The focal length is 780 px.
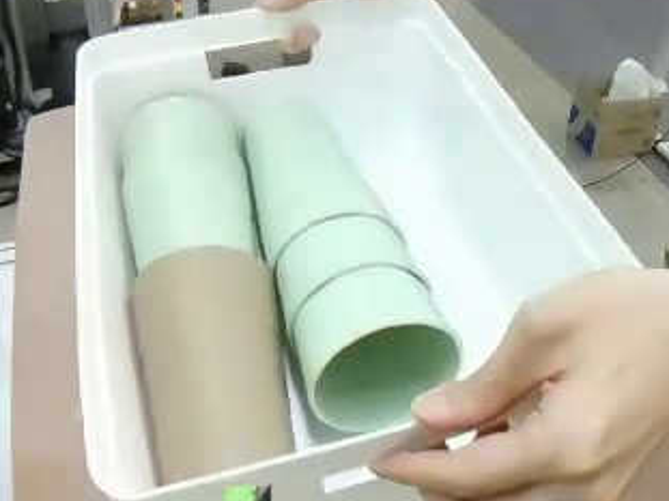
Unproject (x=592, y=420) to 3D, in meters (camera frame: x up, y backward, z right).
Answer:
(-0.059, -0.251, 0.089)

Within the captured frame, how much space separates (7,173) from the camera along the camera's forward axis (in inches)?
97.33

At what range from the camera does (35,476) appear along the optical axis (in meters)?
0.57

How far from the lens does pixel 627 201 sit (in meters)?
2.25

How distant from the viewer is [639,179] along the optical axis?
7.667 ft

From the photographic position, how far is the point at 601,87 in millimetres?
2403

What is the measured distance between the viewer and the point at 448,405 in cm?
28.6

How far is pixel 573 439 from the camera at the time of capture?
25.0 centimetres

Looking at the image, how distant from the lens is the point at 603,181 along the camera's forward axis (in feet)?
7.64

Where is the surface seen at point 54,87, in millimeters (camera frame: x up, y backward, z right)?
(583, -2602, -1014)

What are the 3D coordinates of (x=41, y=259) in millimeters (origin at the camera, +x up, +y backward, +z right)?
(-8, -774, -311)

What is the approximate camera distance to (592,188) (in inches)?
90.74
